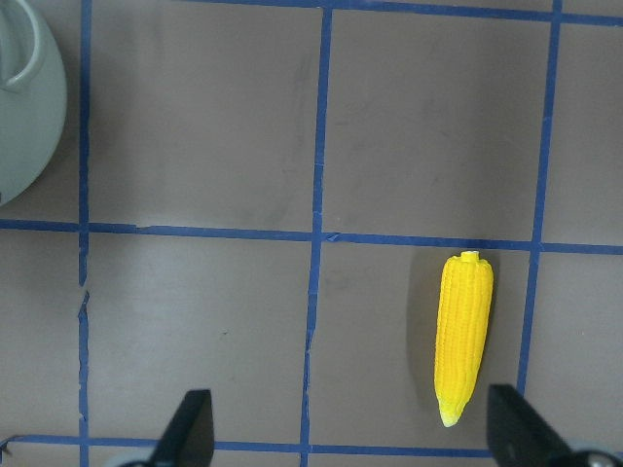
> Check the length of the corn seen at column 465, row 292. Report lengths in inches.
7.4
